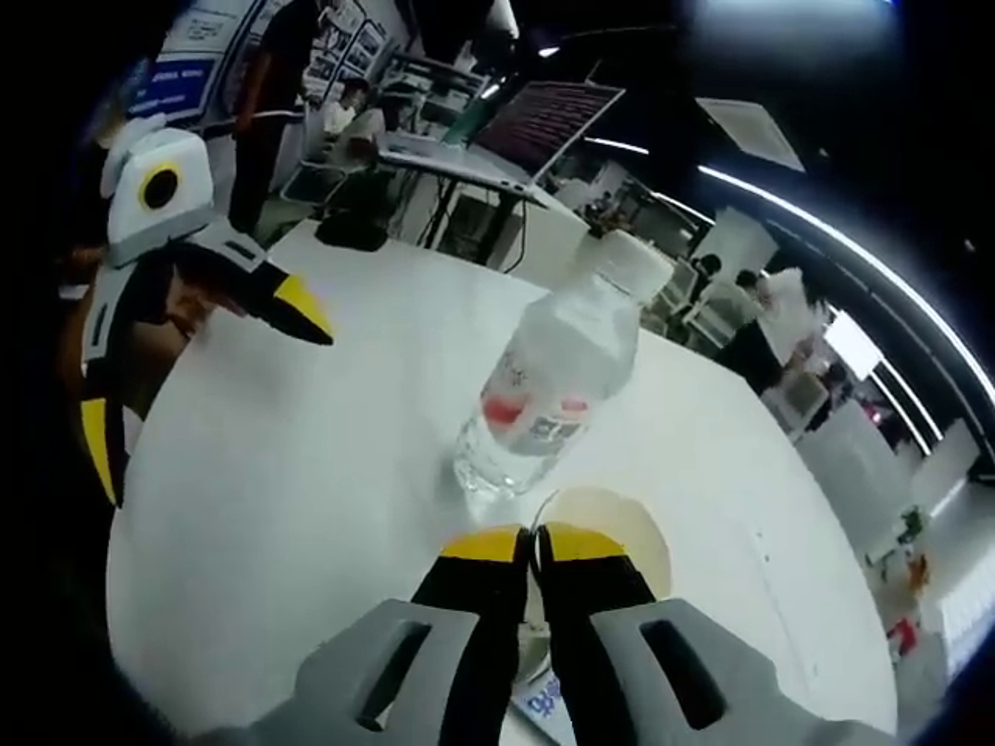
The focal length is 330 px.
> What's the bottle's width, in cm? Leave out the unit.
5.3
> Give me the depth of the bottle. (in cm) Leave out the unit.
13.8
